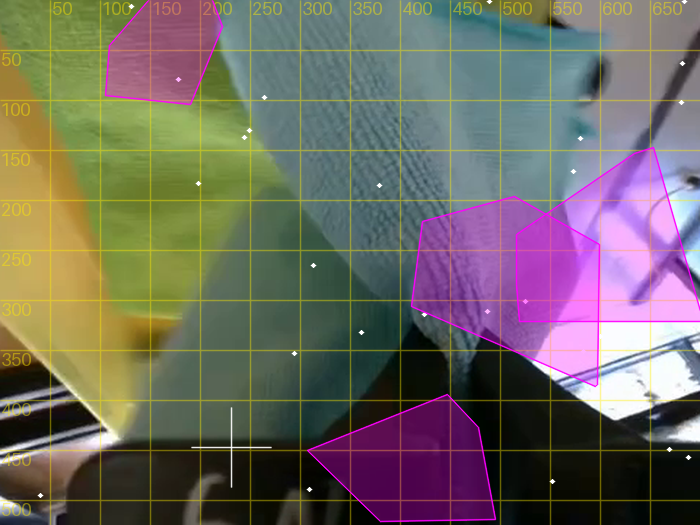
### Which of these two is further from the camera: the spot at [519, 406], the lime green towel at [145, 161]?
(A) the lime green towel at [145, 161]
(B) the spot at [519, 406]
A

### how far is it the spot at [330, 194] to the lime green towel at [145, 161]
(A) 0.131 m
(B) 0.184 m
A

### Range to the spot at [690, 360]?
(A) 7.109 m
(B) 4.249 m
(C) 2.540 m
C

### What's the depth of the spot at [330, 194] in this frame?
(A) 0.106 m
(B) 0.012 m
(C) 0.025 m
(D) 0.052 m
A

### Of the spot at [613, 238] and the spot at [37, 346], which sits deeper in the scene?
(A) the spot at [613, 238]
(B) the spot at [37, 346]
A

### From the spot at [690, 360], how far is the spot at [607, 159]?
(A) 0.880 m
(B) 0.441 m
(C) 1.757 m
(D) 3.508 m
C

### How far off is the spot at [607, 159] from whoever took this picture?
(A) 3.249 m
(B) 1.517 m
B

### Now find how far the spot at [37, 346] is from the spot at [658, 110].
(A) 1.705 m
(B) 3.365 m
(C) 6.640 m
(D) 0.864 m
A

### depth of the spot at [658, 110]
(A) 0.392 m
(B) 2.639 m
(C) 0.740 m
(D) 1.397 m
D

